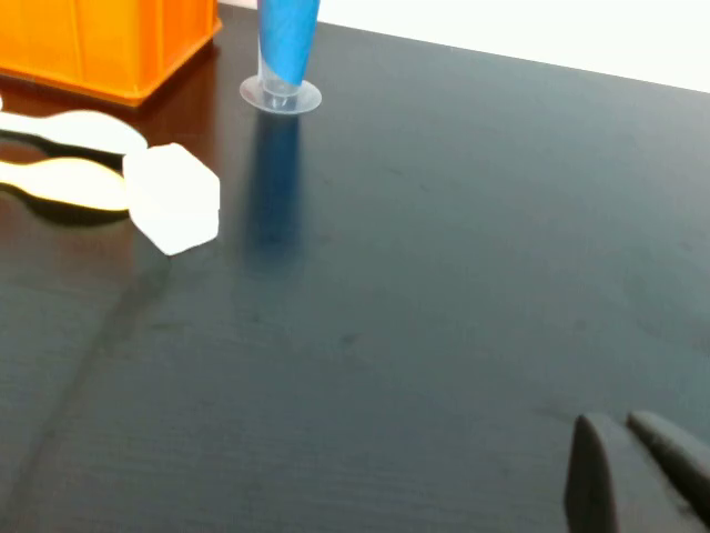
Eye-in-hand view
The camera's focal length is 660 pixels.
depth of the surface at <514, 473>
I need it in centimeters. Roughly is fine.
21 centimeters.
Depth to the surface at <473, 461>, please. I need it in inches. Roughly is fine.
8 inches.
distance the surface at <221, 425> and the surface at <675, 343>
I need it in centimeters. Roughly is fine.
18 centimeters.
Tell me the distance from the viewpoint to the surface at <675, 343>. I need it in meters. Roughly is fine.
0.27 meters.
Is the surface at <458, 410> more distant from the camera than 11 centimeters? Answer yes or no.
Yes.
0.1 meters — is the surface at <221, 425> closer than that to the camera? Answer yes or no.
No.
